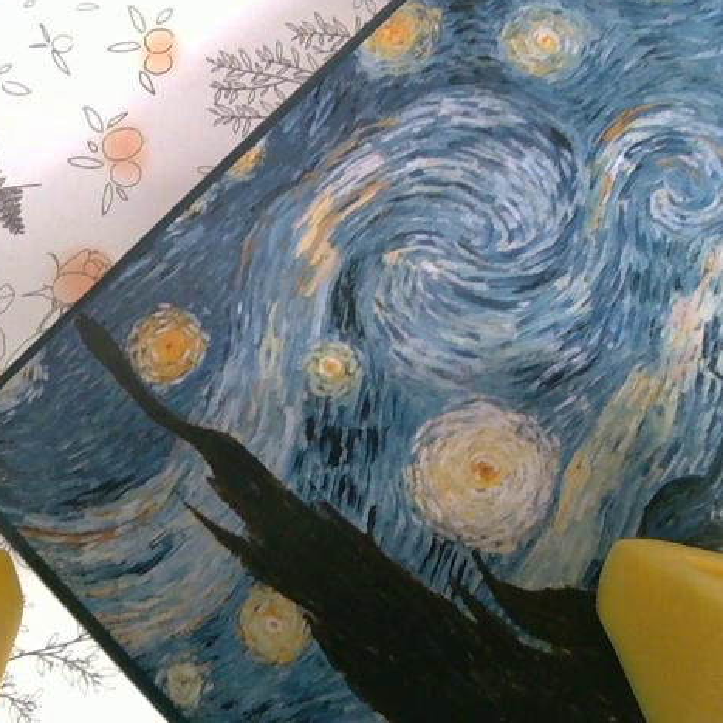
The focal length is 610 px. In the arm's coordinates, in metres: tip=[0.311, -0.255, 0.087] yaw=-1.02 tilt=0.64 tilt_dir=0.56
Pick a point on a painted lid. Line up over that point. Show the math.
Painted lid: at (426, 336)
Going straight down, the gripper lands at: (318, 573)
Gap right in the picture ≈ 0.018 m
Gap up in the picture ≈ 0.036 m
Picture right, in the arm's axes = (cos(yaw), sin(yaw)) = (cos(-1.02), sin(-1.02)) = (0.523, -0.852)
Picture up, in the arm's axes = (-sin(yaw), cos(yaw)) = (0.852, 0.523)
Move = gap right × picture right + gap up × picture up = 0.018 × (0.523, -0.852) + 0.036 × (0.852, 0.523) = (0.040, 0.003) m
Goal = tip + move = (0.311, -0.255) + (0.040, 0.003) = (0.351, -0.252) m
Distance to move = √(0.040² + 0.003²) = 0.040 m
Lined up already (within 0.02 m)? 0.040 ≥ 0.02, so no
